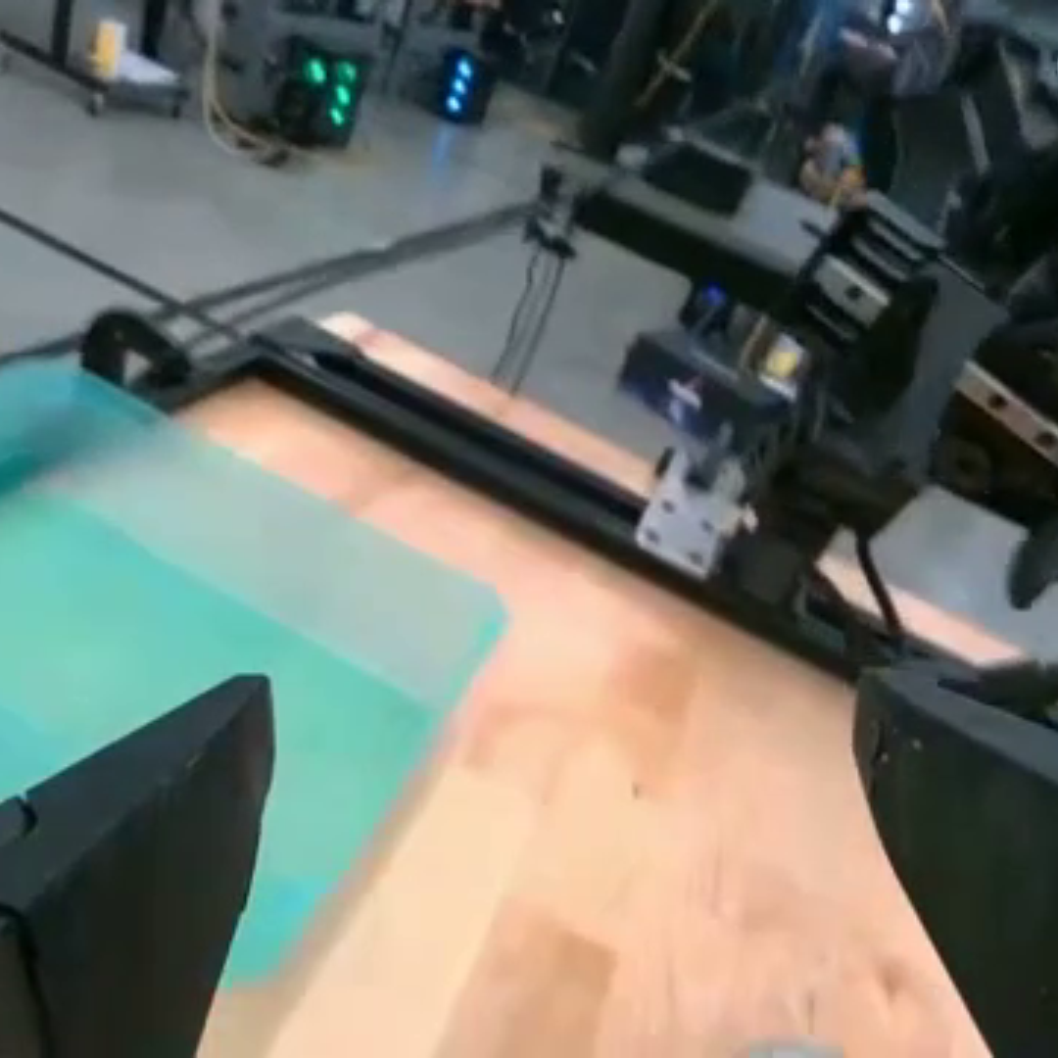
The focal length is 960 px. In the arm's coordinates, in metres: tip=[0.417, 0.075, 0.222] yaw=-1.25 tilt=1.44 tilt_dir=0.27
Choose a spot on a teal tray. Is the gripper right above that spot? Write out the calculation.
Teal tray: pixel (60, 621)
Where the gripper would land: below the picture
Error right in the picture: about -0.125 m
Error up in the picture: about 0.257 m
Picture right, in the arm's axes = (cos(yaw), sin(yaw)) = (cos(-1.25), sin(-1.25)) = (0.315, -0.949)
Picture up, in the arm's axes = (-sin(yaw), cos(yaw)) = (0.949, 0.315)
Move = error right * picture right + error up * picture up = -0.125 * (0.315, -0.949) + 0.257 * (0.949, 0.315) = (0.205, 0.200) m
Goal = tip + move = (0.417, 0.075) + (0.205, 0.200) = (0.622, 0.275) m
Distance to move = sqrt(0.205^2 + 0.200^2) = 0.286 m
Lined up (within 0.02 m)? 0.286 >= 0.02, so no
